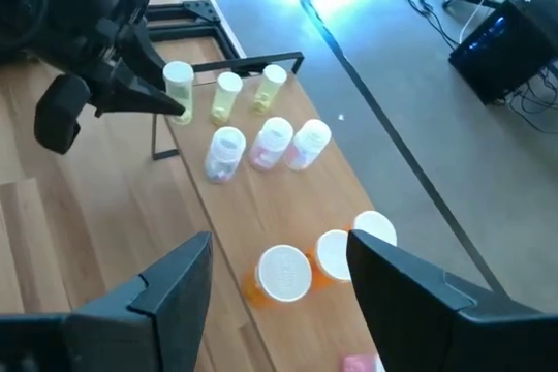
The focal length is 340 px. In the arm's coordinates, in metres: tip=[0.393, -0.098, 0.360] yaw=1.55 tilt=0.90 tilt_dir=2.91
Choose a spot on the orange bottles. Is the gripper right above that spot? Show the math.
Orange bottles: at (280, 273)
Spot straight below the gripper: (187, 338)
Error right in the picture ≈ 0.052 m
Error up in the picture ≈ 0.033 m
Picture right, in the arm's axes = (cos(yaw), sin(yaw)) = (cos(1.55), sin(1.55)) = (0.021, 1.000)
Picture up, in the arm's axes = (-sin(yaw), cos(yaw)) = (-1.000, 0.021)
Move = error right × picture right + error up × picture up = 0.052 × (0.021, 1.000) + 0.033 × (-1.000, 0.021) = (-0.032, 0.053) m
Goal = tip + move = (0.393, -0.098) + (-0.032, 0.053) = (0.361, -0.045) m
Distance to move = √((-0.032)² + 0.053²) = 0.062 m
Lined up (within 0.02 m)? 0.062 ≥ 0.02, so no
